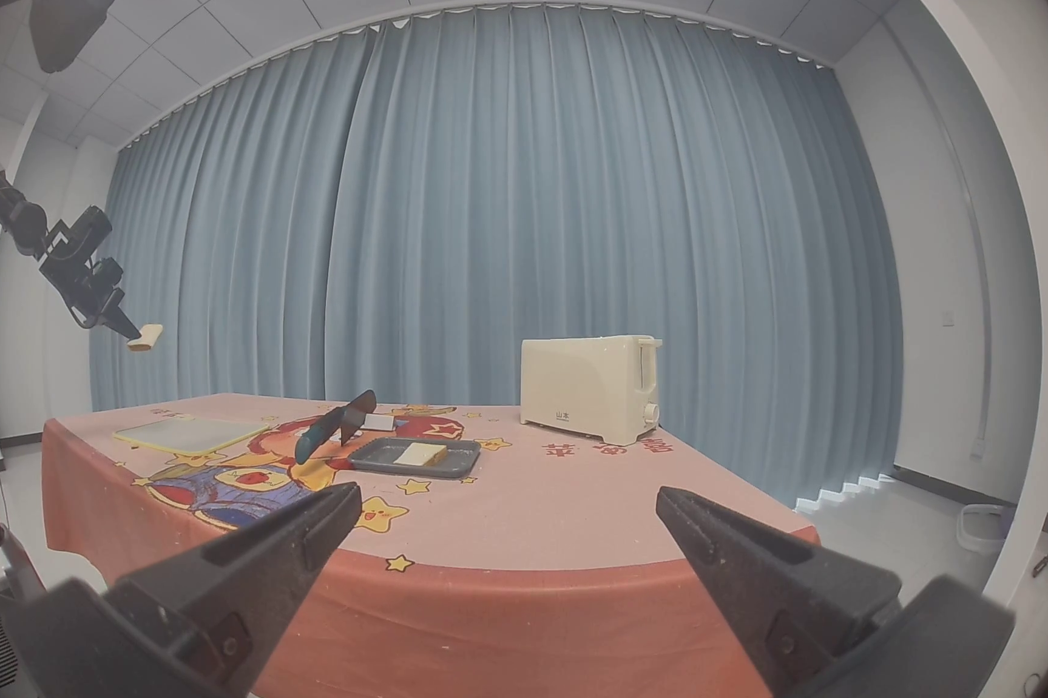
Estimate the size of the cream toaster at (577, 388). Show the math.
True size ≈ 23.5 cm
Opposite edges: (521, 387), (657, 391)
Size in the image = √((657 - 521)² + (391 - 387)²) = 136 px
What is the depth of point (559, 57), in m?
1.302
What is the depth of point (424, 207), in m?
1.291
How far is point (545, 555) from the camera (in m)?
0.201
